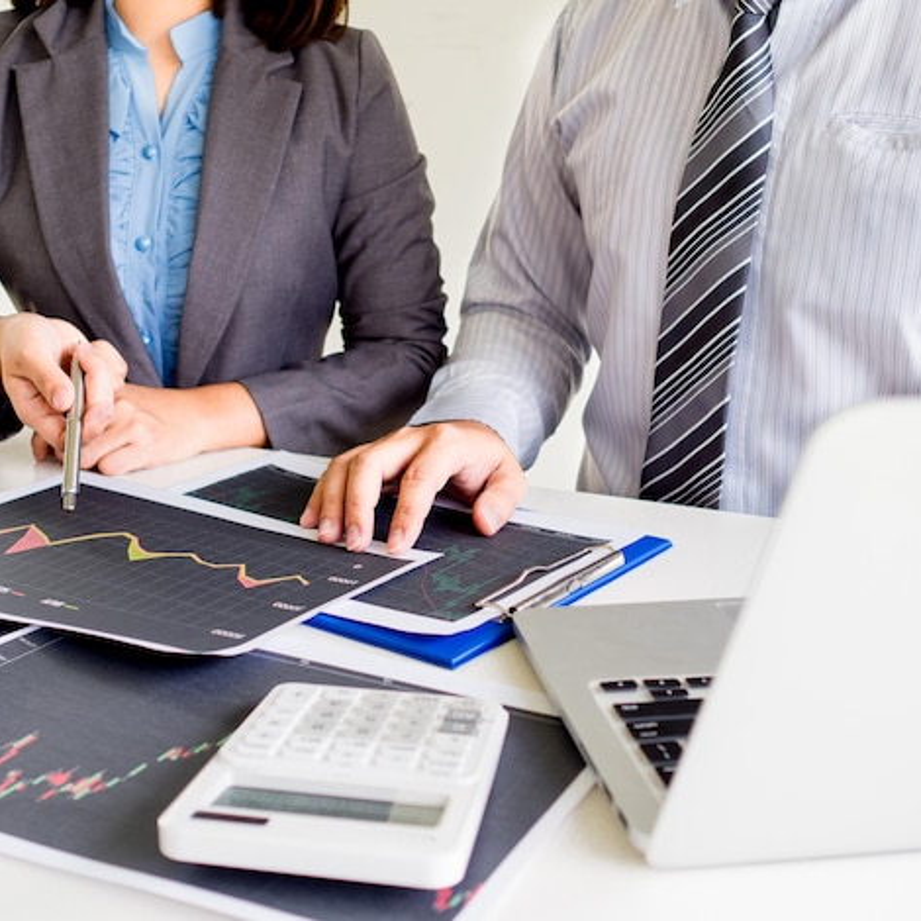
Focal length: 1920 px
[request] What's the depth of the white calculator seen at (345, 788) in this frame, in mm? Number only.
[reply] 811
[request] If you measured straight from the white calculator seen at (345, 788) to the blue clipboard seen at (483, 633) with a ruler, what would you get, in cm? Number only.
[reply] 18.4
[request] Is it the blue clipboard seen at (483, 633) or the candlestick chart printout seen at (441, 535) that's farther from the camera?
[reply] candlestick chart printout
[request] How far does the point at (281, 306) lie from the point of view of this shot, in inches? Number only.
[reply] 61.0
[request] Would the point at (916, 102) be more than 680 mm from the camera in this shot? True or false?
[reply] True.
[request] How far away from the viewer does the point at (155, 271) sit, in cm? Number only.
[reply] 154.6
